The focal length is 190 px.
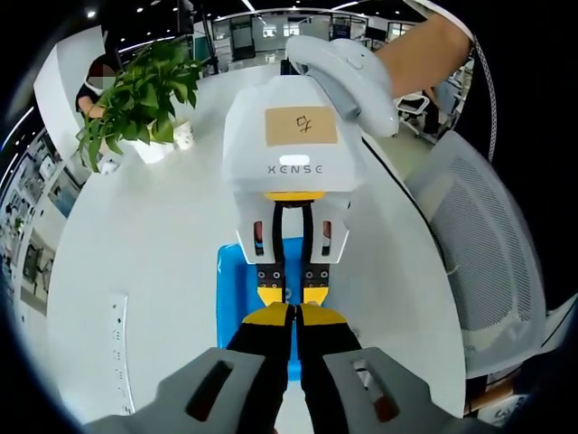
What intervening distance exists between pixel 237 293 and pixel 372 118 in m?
0.250

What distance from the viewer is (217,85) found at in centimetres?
87.0

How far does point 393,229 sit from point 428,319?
0.165 metres

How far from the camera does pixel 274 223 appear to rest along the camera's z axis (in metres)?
0.141

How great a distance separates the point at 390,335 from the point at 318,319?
0.199 metres

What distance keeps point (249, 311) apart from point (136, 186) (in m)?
0.455

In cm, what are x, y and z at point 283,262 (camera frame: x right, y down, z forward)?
(-0.8, 3.6, 14.9)

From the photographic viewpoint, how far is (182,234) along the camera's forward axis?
302 mm

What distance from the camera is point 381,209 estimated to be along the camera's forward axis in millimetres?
319

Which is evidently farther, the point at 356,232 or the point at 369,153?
the point at 369,153

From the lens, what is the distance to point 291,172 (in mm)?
65

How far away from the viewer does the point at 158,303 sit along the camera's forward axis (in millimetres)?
228

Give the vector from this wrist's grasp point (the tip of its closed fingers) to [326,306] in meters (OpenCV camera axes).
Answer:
(0.041, 0.060, 0.117)

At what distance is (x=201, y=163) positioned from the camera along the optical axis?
0.415 meters

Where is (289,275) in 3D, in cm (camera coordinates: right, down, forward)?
(-0.5, 8.0, 25.6)

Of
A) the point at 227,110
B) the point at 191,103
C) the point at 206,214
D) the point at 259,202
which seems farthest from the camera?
the point at 227,110

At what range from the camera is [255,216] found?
0.452ft

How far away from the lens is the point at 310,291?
14.8 centimetres

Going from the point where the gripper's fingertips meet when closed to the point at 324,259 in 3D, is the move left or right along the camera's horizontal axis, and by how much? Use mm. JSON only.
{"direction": "right", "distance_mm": 21}

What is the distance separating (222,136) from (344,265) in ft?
1.494

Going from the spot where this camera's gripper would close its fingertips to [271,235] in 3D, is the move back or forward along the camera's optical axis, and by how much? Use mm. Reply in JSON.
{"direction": "forward", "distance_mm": 26}

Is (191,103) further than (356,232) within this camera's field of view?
Yes

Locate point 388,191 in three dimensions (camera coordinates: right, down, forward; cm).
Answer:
(18.9, -5.2, 34.3)

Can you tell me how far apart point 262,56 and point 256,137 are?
18.126 ft

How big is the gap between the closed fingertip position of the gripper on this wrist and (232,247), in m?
0.140

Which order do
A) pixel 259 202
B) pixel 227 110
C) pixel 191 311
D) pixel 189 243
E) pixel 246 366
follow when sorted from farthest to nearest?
pixel 227 110, pixel 189 243, pixel 191 311, pixel 259 202, pixel 246 366

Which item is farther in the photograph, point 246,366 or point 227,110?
point 227,110
